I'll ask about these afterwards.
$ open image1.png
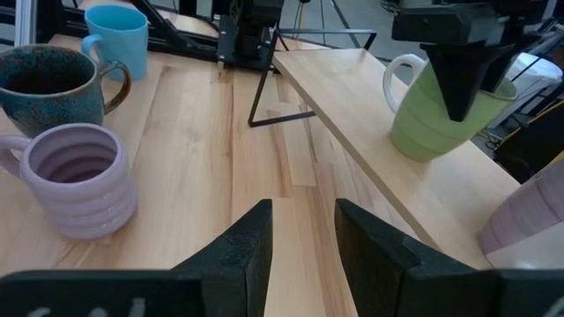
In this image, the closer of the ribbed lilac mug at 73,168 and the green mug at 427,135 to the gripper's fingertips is the green mug.
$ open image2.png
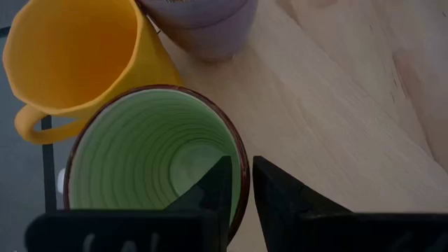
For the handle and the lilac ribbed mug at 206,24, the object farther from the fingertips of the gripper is the handle.
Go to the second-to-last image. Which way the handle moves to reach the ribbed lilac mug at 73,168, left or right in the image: left.
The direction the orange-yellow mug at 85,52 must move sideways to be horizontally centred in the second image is right.
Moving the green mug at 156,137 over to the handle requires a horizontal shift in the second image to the left.
